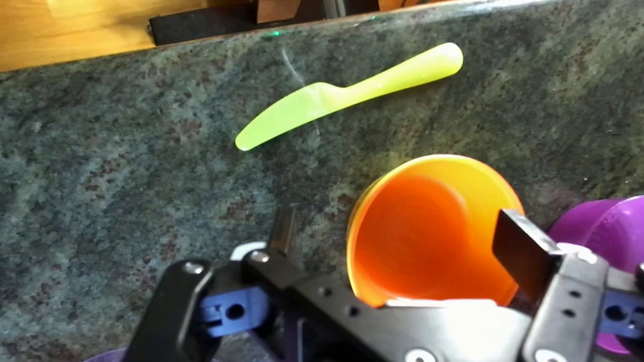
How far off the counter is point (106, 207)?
Point (106, 207) is 0.000 m above the counter.
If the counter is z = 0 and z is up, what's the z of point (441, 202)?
Point (441, 202) is 0.020 m above the counter.
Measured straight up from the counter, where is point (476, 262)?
Point (476, 262) is 0.033 m above the counter.
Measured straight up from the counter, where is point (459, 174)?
Relative to the counter, the height of point (459, 174) is 0.036 m.
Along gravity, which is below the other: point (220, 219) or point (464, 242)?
The one that's lower is point (220, 219).
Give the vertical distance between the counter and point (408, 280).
Measured up from the counter, point (408, 280) is at 0.016 m.
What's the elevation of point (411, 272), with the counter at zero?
Point (411, 272) is 0.015 m above the counter.
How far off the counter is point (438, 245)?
Measured up from the counter, point (438, 245) is at 0.018 m.
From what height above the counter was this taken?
The lens's height over the counter is 0.255 m.
